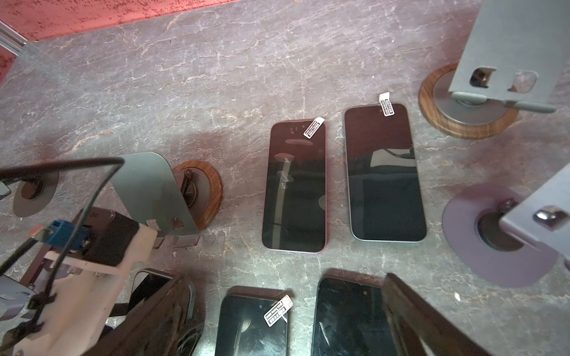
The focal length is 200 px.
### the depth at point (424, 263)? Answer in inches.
Approximately 7.5 inches

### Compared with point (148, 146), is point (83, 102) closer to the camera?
No

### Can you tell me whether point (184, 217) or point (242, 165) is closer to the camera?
Point (184, 217)

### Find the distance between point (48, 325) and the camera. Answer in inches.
Approximately 5.0 inches

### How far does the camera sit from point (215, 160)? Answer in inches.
Approximately 10.8 inches

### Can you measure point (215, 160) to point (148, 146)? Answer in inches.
Approximately 4.7 inches

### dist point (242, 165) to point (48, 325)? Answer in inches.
Approximately 7.7 inches

